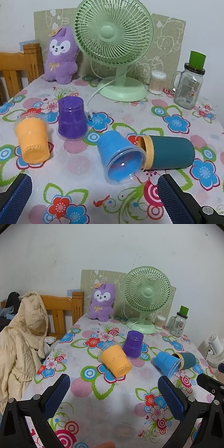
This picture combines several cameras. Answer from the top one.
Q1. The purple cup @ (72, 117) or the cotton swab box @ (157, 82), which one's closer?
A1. purple cup

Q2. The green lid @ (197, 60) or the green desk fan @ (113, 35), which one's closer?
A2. green desk fan

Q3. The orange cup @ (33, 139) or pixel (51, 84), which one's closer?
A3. orange cup @ (33, 139)

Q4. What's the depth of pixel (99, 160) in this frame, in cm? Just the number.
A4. 31.4

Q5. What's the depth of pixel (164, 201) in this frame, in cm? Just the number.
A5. 9.7

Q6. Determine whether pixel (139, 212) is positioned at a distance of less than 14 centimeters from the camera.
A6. No.

